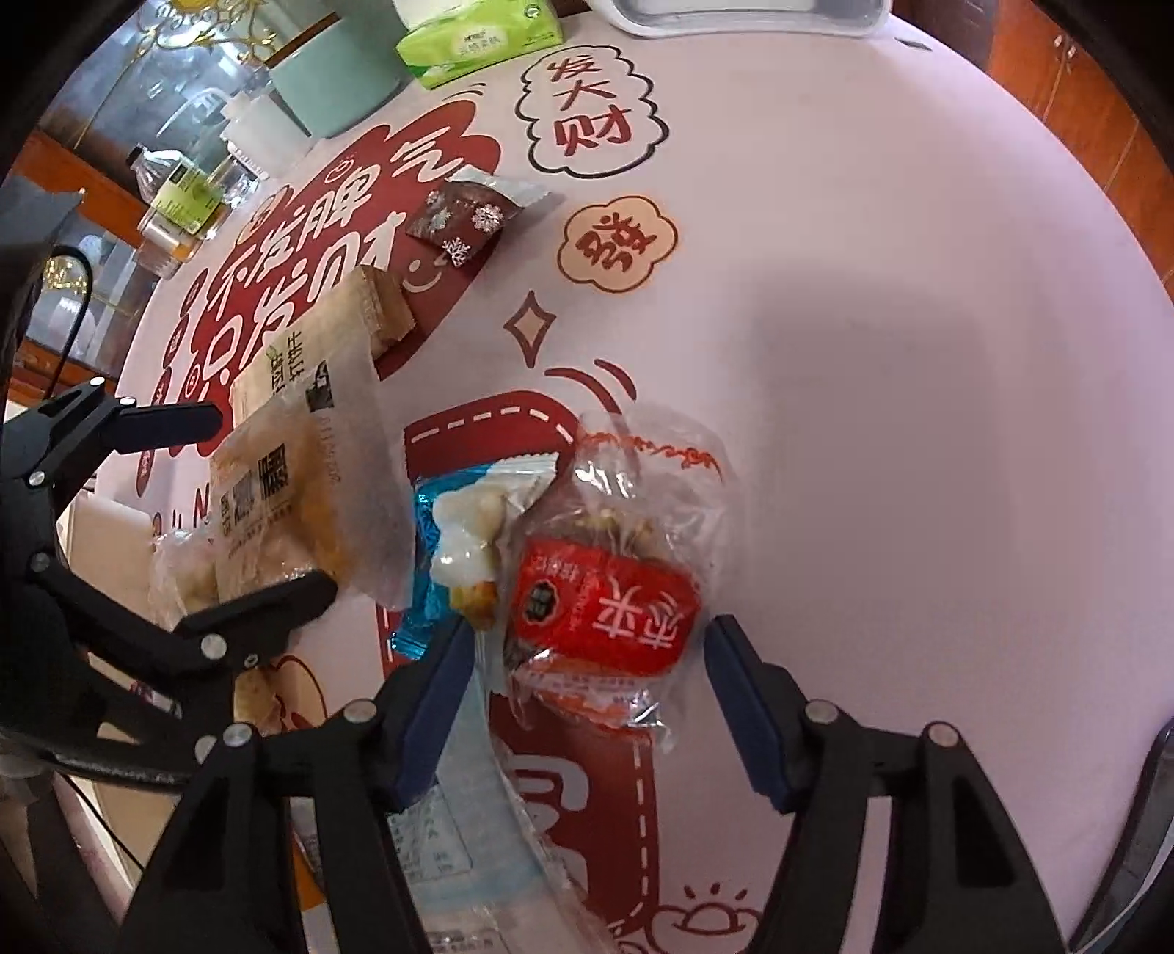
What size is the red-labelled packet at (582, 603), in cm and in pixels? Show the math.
True size ~ 4.6 cm
Edge pixels: (515, 587), (691, 631)
Apparent size = sqrt((691 - 515)**2 + (631 - 587)**2) = 181 px
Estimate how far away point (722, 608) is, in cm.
12.4
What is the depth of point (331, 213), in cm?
23.2
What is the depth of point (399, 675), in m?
0.084
